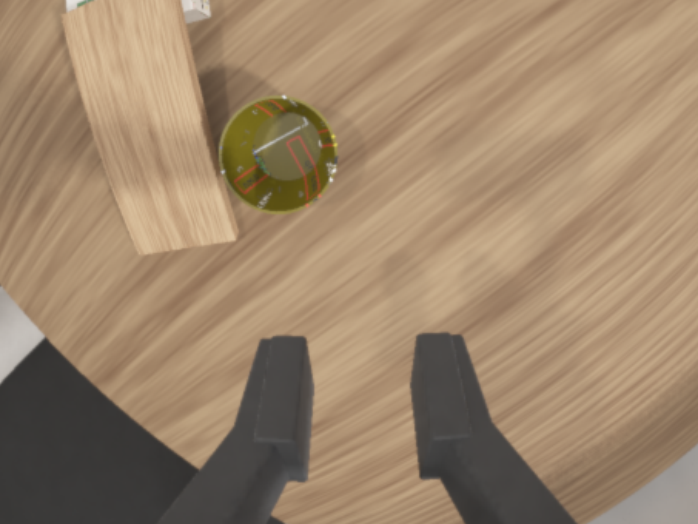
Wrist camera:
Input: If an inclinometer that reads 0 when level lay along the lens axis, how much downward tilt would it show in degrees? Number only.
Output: 67
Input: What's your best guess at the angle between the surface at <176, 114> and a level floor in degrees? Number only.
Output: 12
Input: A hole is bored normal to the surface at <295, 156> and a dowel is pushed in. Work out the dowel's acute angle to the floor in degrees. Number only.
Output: 90
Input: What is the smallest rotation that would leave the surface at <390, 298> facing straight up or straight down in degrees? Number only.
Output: 0
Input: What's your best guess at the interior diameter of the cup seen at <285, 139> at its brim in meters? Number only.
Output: 0.044
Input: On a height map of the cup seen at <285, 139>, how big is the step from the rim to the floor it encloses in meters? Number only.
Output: 0.030
